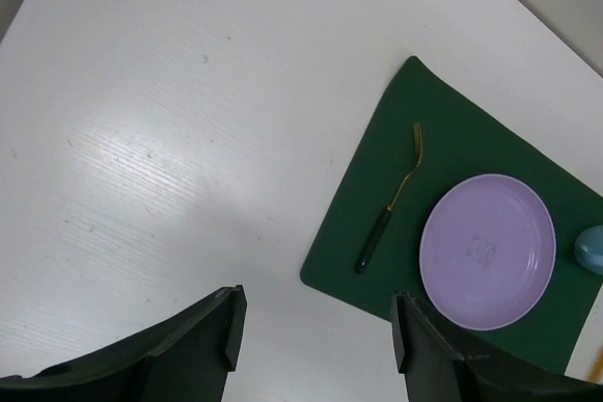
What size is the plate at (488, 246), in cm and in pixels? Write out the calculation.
Physical span: about 19.9 cm
Opposite edges: (487, 175), (487, 329)
Span in the image = 329 - 175 = 154 px
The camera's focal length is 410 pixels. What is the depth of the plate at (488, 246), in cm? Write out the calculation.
Distance = focal length * physical span / span in the image = 410 * 19.9 / 154 = 53.0 cm
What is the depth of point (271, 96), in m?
0.440
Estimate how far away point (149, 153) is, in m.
0.411
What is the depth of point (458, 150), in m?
0.514
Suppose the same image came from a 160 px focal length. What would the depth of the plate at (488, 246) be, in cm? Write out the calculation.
Distance = focal length * physical span / span in the image = 160 * 19.9 / 154 = 20.7 cm
